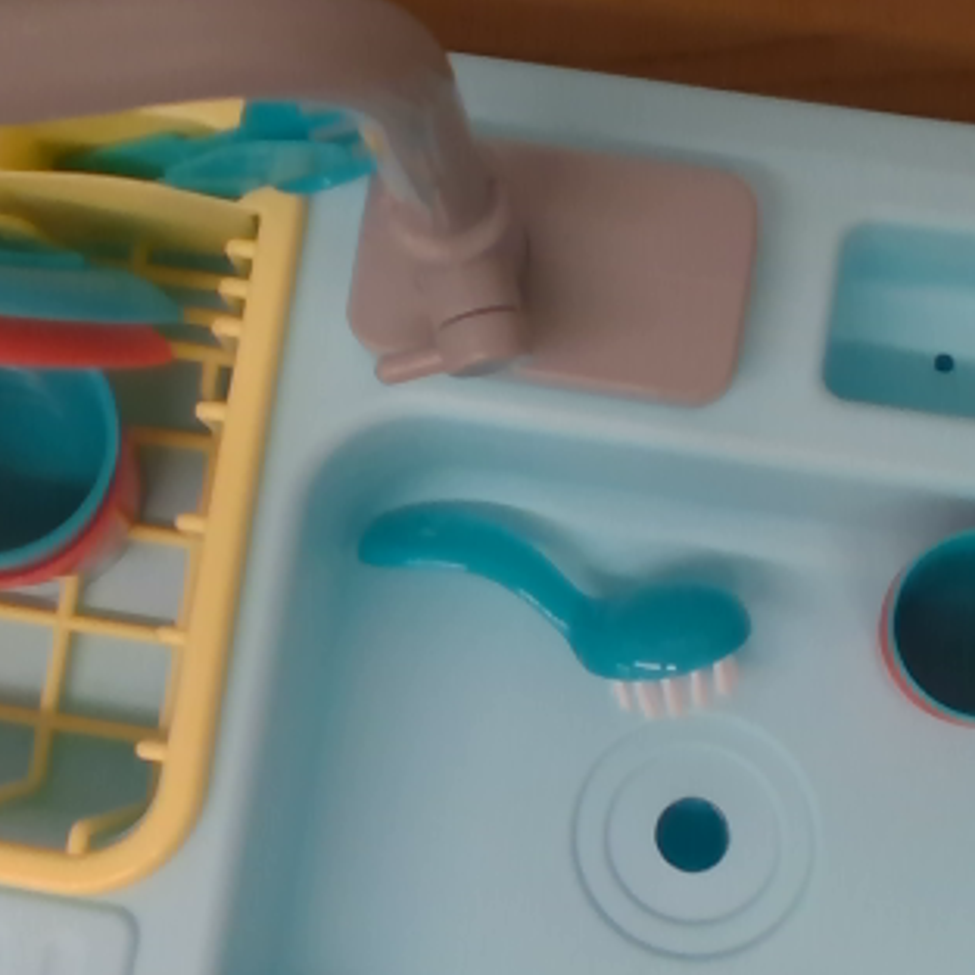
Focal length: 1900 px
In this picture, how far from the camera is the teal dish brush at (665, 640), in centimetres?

43.8

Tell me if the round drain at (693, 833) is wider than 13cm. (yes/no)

no

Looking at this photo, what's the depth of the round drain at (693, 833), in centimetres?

46.5

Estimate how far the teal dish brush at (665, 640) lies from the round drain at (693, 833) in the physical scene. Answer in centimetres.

5.6

